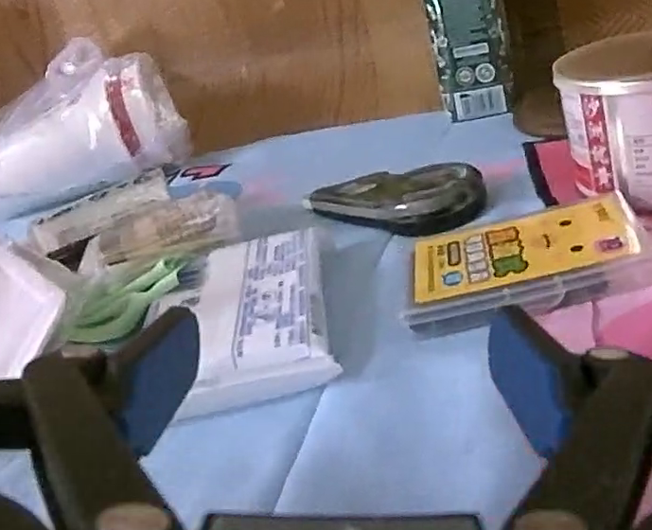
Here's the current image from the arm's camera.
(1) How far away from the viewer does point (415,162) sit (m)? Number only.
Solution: 0.377
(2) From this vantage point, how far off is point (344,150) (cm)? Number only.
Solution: 42.7
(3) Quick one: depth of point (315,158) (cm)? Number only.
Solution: 42.8
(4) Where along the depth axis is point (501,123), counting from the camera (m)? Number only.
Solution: 0.406
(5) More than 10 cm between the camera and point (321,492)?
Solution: Yes.
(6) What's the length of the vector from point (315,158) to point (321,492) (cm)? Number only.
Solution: 27.8
